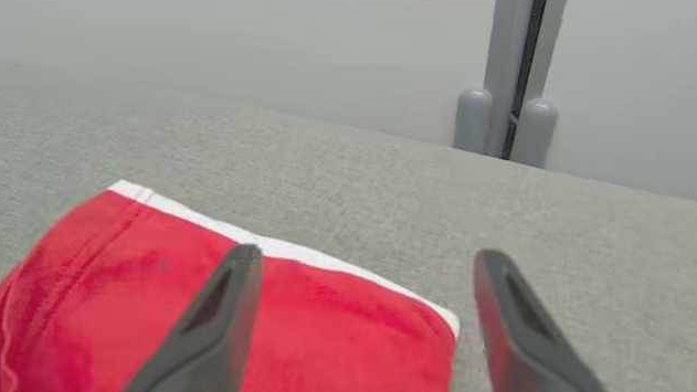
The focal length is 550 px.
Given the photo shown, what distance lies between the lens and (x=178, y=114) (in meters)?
0.40

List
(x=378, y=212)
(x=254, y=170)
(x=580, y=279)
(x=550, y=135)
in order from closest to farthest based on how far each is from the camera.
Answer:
(x=580, y=279) → (x=378, y=212) → (x=254, y=170) → (x=550, y=135)

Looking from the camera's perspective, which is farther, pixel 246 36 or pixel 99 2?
pixel 99 2

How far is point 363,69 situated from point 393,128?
0.277 feet

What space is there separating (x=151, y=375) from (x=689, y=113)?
0.58 metres

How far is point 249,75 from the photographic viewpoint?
0.73m

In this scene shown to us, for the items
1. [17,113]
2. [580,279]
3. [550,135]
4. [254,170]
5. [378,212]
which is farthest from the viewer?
[550,135]

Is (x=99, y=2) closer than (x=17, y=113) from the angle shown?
No

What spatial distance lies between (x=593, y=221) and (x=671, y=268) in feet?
0.15

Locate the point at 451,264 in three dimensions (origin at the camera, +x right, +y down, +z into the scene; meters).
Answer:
(0.051, 0.034, 0.267)

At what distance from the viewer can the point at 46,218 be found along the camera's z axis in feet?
0.99

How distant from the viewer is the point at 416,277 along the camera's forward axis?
0.26 m

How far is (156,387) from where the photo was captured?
2.83 inches

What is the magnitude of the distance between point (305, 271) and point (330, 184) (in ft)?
0.36

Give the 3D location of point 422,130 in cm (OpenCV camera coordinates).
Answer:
(9.2, -8.1, 66.9)

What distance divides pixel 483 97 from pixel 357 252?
1.230 ft

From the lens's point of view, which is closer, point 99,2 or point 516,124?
point 516,124

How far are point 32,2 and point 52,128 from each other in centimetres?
55.7

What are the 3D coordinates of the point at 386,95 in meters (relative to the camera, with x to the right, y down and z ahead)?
(0.046, -0.122, 0.659)

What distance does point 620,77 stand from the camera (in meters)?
0.53

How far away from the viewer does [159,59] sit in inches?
30.82

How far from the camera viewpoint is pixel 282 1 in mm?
634

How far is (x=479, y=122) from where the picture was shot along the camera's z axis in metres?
0.61
